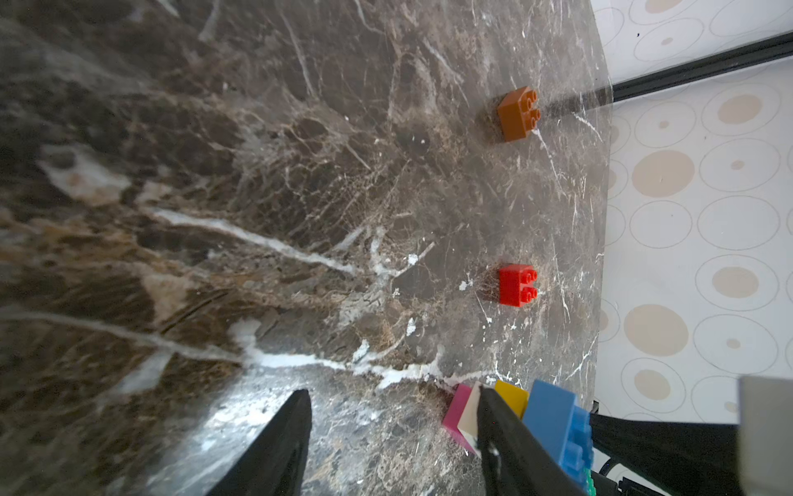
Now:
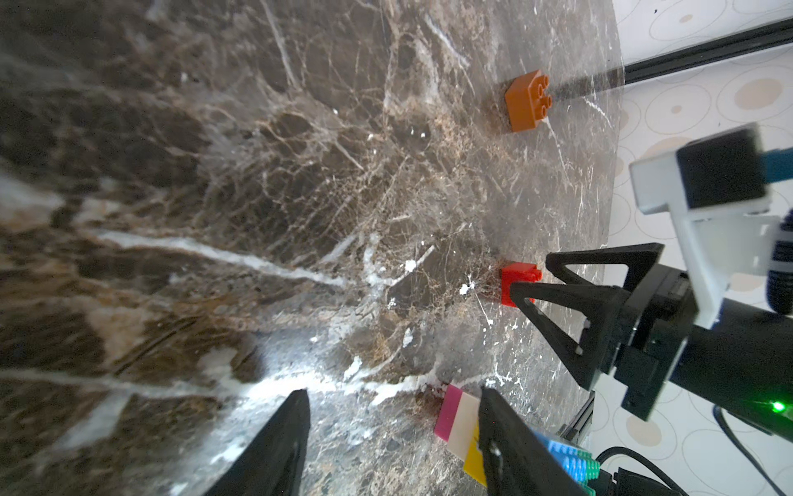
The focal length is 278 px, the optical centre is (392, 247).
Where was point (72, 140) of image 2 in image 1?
[139, 134]
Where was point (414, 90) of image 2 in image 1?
[414, 102]
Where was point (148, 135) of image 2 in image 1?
[196, 132]
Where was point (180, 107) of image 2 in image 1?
[221, 110]
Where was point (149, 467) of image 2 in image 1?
[185, 421]
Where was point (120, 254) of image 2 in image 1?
[170, 229]
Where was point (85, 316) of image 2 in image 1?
[141, 280]
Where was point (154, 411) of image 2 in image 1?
[191, 369]
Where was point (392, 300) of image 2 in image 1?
[396, 290]
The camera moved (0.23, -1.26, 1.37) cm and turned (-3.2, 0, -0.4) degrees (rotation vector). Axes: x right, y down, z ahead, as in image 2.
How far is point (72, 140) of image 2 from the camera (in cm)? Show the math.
In image 1: (139, 134)
Lens distortion: small
Without the rotation = (139, 134) rotated by (3.2, 0, 0.4) degrees = (134, 114)
Disparity in x = 134 - 72 = 62 px
Pixels from centre = 134 - 392 = -258 px
Depth = (focal length * move right - pixels from centre * move ahead) / disparity = (278 * 0.23 - (-258) * 1.37) / 62 = (63.94 - (-353.46)) / 62 = 417.4 / 62 = 6.7 cm
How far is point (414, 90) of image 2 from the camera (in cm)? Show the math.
In image 1: (414, 102)
Lens distortion: small, but non-square pixels can throw off triangulation
Depth ~ 15.1 cm
